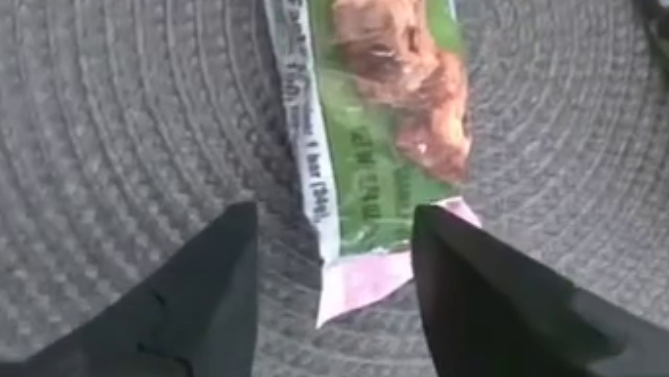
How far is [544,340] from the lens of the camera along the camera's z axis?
0.225ft

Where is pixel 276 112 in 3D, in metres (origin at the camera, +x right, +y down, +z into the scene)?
(-0.012, -0.016, 0.126)

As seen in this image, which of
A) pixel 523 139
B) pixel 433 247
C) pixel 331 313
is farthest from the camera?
pixel 523 139

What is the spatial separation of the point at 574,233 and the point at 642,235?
0.066 ft

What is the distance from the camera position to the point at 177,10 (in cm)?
11.7

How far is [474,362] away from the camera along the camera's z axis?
0.085 metres

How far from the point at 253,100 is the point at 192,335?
6.7cm

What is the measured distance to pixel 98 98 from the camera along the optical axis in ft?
0.375

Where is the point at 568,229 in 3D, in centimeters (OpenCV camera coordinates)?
(5.4, 0.9, 15.4)

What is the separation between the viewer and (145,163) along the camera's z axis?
0.389 ft

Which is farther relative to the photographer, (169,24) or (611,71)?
(611,71)

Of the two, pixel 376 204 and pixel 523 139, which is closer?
pixel 376 204

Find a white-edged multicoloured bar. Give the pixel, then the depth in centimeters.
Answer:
(368, 47), 10.8 centimeters

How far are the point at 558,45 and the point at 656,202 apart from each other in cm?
4.8

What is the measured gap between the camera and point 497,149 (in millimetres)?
145

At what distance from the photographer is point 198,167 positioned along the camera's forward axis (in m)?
0.122

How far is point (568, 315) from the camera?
0.243 ft

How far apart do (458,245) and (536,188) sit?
0.063 m
